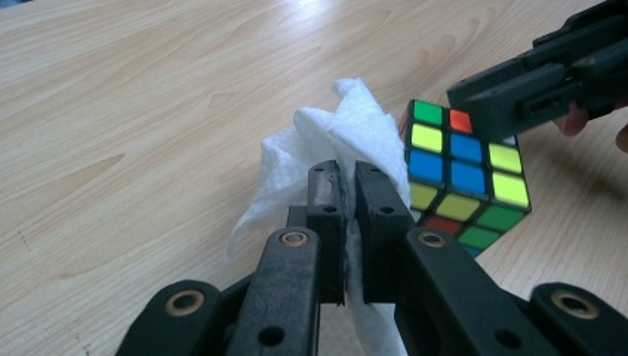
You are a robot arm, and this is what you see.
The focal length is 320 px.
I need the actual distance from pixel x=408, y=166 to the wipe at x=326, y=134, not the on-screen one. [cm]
about 4.6 cm
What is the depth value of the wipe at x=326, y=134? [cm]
about 11.1 cm
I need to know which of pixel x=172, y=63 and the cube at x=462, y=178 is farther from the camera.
pixel x=172, y=63
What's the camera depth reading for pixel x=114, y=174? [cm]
about 19.0 cm
